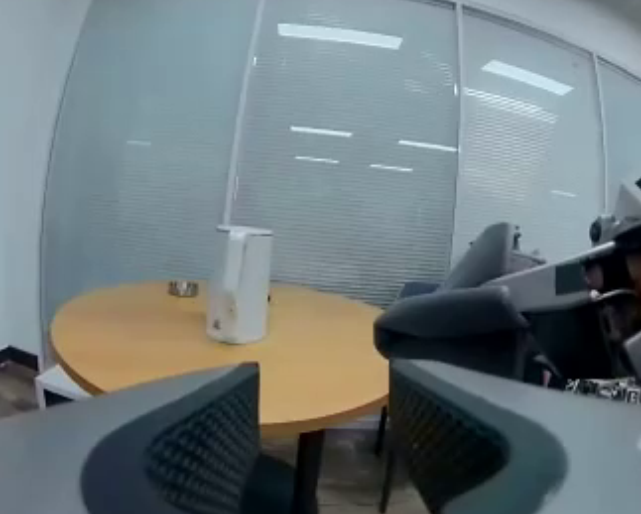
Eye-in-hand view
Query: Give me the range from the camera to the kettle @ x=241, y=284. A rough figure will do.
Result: About 0.6 m.
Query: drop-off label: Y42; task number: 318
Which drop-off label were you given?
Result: The drop-off label is Y42.
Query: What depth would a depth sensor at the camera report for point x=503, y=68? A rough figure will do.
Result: About 1.3 m.
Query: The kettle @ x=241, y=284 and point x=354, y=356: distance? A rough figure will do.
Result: About 0.3 m.
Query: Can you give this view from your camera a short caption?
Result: A white kettle stands on a round wooden table in a room with glass walls, seen between two gripper fingers.
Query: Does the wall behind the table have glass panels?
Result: Yes, it does.
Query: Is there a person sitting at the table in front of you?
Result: No, nobody is there.
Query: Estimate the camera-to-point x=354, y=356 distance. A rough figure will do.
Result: About 0.7 m.
